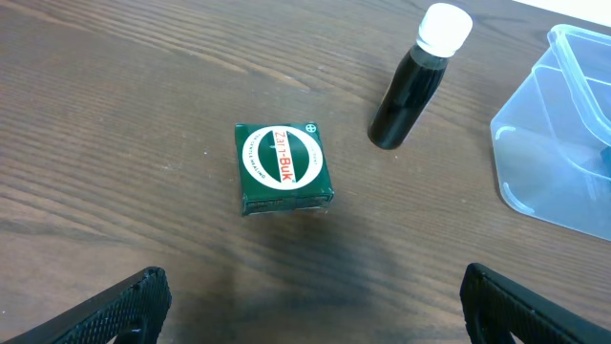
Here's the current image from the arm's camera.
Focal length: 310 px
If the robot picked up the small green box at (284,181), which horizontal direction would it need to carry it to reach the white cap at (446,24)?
right
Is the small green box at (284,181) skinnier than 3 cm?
nope
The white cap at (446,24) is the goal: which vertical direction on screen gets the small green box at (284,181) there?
up
